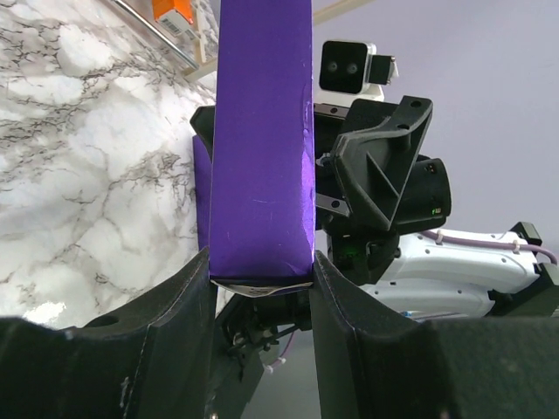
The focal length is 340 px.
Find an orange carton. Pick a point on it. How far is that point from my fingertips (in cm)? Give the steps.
Where the fingertips would meet: pixel (267, 256), depth ≈ 14.9 cm
Orange carton: pixel (171, 13), depth ≈ 40.5 cm
Ahead = object depth - fingertip depth = 40.5 - 14.9 = 25.6 cm
Right of the fingertips ≈ -12.6 cm
Down from the fingertips ≈ -25.8 cm
Straight-line distance = √(ahead² + right² + down²) = √(25.6² + (-12.6)² + (-25.8)²) = 38.5 cm
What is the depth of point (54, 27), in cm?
31.1
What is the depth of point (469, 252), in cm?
39.2
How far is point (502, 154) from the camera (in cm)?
61.7
